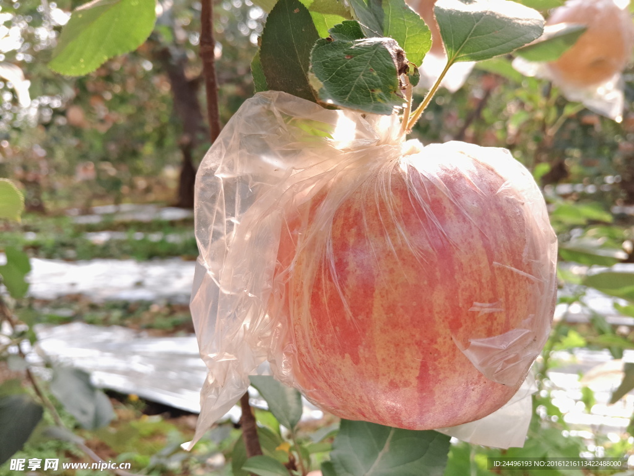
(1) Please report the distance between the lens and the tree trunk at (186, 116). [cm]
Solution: About 212.9 cm.
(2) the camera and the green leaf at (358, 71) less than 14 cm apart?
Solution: No.
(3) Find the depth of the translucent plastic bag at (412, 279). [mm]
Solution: About 194 mm.
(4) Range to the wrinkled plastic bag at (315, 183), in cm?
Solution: About 22.7 cm.
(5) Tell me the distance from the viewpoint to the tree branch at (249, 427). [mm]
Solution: About 287 mm.
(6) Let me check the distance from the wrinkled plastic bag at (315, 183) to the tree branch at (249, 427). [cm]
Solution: About 12.0 cm.
